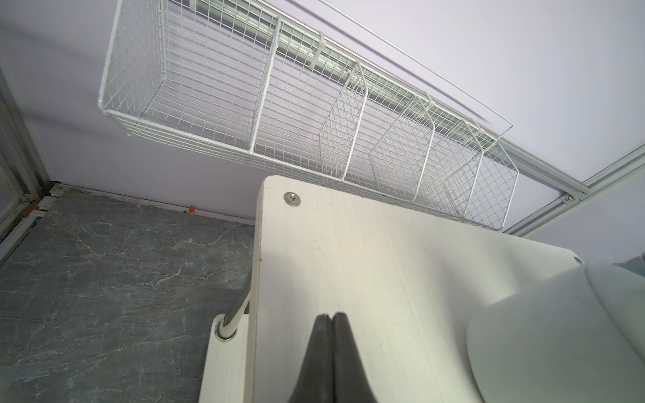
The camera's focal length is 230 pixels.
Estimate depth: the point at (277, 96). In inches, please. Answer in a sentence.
From the lens, the point at (277, 96) is about 14.5 in away.

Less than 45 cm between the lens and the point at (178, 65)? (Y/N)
Y

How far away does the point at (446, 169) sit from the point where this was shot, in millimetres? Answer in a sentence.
Relative to the camera, the point at (446, 169) sits at a depth of 504 mm.

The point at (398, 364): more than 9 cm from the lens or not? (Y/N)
Y

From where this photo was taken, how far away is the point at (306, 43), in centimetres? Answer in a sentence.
The distance between the lens and the point at (306, 43) is 29.2 cm.

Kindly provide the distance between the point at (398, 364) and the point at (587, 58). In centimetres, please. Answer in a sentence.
The real-world distance between the point at (398, 364) and the point at (587, 58) is approximately 54.9 cm.

